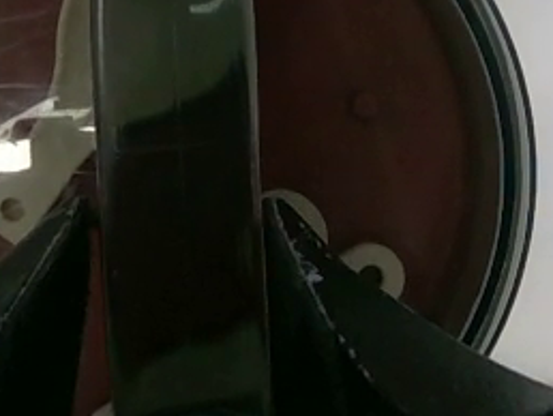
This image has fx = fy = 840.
- point (494, 174) distance from lens (millimetres): 175
- more remote of point (446, 185) and point (288, 359): point (446, 185)
- estimated 3D distance, point (288, 359) to point (202, 279) (millimetres): 22
- closer to camera (point (202, 279) vs point (290, 24)): point (202, 279)
- closer: point (82, 69) or point (238, 316): point (238, 316)
